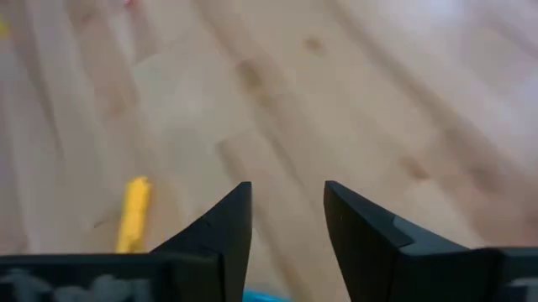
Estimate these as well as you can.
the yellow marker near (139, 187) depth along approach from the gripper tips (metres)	0.099
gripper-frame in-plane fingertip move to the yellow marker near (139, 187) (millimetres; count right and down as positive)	[-114, 51]
